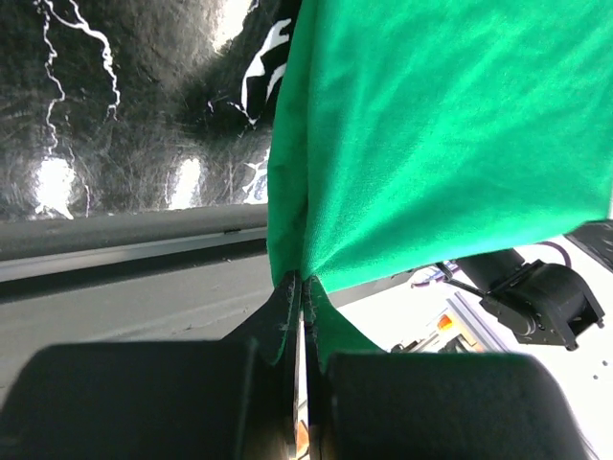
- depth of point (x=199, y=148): 142 millimeters
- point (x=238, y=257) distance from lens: 216 millimeters
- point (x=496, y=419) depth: 31 millimeters
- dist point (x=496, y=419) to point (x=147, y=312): 203 millimeters
